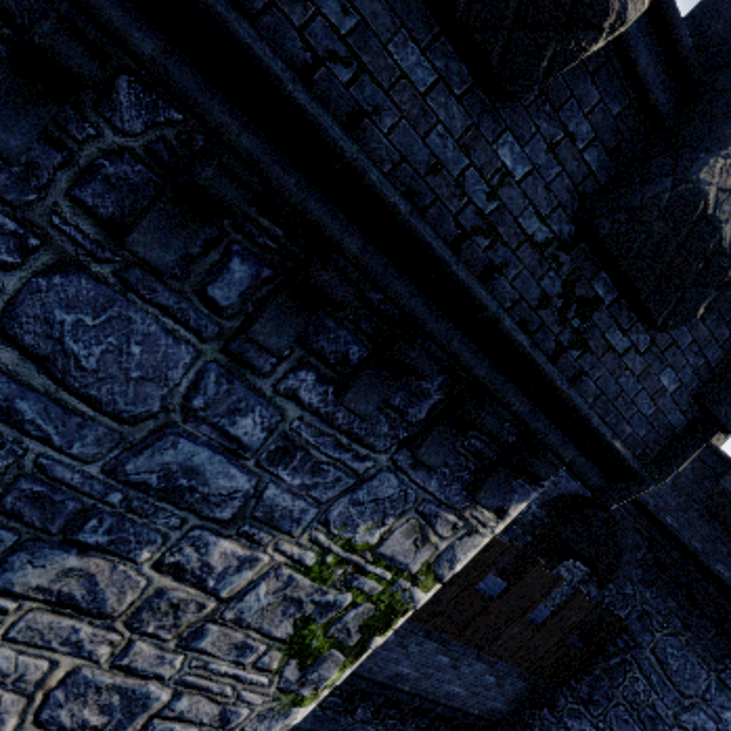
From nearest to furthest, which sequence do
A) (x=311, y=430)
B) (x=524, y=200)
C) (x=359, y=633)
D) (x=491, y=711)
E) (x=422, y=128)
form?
(x=422, y=128)
(x=524, y=200)
(x=311, y=430)
(x=359, y=633)
(x=491, y=711)

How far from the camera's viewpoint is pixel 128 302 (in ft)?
13.9

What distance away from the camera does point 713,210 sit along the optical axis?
4.39 metres

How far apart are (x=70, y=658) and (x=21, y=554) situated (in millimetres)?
1294

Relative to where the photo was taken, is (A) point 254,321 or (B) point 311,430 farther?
(B) point 311,430

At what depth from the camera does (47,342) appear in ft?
13.7

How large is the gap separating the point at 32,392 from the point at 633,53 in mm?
4328

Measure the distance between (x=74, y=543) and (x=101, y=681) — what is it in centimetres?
169

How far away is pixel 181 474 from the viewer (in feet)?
16.8

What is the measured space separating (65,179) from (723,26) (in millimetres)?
4510

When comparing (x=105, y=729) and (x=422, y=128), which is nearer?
(x=422, y=128)

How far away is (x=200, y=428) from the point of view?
496 centimetres

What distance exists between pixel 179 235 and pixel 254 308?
0.80m

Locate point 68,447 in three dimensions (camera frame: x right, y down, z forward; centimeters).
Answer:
(-204, 55, 463)

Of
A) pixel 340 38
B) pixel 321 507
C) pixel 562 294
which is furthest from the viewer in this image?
pixel 321 507

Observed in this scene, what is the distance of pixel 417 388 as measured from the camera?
18.4 feet

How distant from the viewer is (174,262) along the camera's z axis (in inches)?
159

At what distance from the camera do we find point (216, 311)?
4517 millimetres

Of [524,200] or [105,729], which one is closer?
[524,200]

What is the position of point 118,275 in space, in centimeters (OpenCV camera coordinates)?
(-153, -56, 414)

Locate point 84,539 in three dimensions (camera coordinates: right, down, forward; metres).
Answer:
(-2.10, 1.29, 5.09)

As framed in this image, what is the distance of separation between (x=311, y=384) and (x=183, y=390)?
0.96 metres

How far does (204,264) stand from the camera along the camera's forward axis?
431cm
